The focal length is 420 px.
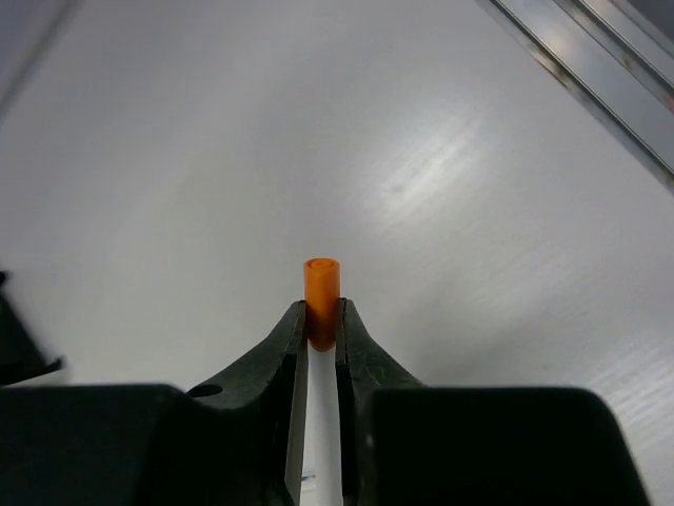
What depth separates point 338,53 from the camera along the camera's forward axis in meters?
0.268

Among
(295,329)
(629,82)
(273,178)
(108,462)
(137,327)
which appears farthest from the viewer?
(137,327)

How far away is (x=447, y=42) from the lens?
246 millimetres

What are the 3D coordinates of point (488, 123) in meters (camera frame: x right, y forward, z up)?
(0.087, 0.241, 0.077)

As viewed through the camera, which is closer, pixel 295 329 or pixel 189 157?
pixel 295 329

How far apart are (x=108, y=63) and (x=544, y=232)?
34.7 centimetres

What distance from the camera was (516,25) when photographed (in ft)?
0.766

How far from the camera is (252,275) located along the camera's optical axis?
0.298 m

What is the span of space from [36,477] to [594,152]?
26.3cm

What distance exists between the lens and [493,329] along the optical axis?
24.7cm

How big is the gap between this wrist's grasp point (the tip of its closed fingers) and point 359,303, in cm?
12.6

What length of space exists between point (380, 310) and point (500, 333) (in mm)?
73

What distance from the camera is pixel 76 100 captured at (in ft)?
1.131

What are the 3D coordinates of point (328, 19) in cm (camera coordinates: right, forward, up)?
(-0.7, 26.9, 15.4)

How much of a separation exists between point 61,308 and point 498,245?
0.363 m

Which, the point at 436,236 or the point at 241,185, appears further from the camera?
the point at 241,185

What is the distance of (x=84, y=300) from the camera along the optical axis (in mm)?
353

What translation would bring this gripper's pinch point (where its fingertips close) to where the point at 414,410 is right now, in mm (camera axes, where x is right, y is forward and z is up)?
(11, -116, 7)

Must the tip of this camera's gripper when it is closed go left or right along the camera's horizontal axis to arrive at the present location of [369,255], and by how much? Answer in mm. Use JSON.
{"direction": "right", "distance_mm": 25}

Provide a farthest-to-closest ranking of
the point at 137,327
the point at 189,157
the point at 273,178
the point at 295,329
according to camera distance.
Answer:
the point at 137,327
the point at 189,157
the point at 273,178
the point at 295,329

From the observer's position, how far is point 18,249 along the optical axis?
378mm

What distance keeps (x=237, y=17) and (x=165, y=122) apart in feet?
0.306

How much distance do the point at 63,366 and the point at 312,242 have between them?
0.264 meters

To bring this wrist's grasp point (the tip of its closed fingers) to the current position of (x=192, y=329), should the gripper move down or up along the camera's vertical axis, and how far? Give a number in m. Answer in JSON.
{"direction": "down", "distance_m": 0.037}

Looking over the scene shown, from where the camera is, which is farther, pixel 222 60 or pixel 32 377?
pixel 32 377

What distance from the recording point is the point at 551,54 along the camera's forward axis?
0.750ft

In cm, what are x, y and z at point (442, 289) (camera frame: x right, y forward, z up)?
(6.4, 25.5, -2.0)
